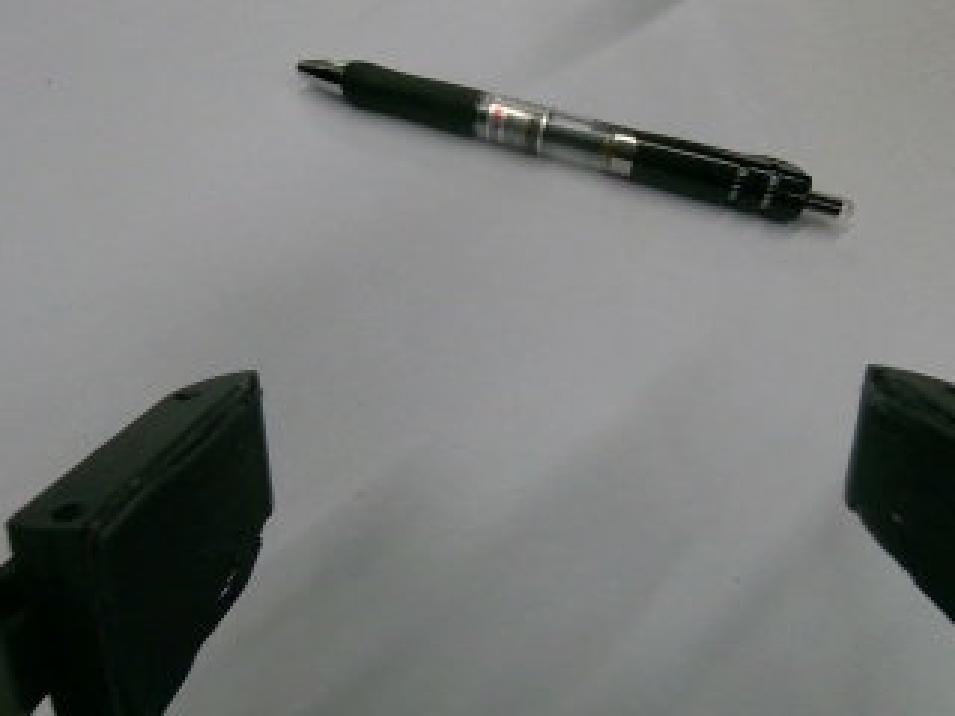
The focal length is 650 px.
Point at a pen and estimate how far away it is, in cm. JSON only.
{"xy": [747, 183], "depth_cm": 15.8}
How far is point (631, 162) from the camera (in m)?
0.164
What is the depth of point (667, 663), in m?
0.112
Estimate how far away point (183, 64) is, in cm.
19.4
